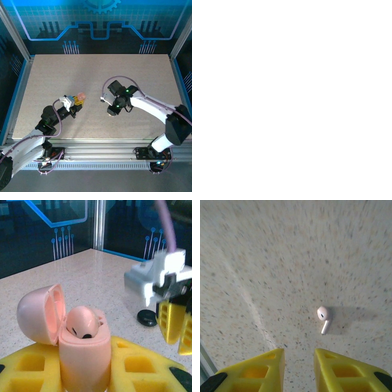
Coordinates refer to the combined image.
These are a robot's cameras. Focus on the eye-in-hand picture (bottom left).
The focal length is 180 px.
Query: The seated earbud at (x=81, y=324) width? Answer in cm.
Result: 1.4 cm
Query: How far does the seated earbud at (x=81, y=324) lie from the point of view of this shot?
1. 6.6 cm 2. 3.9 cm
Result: 1. 6.6 cm
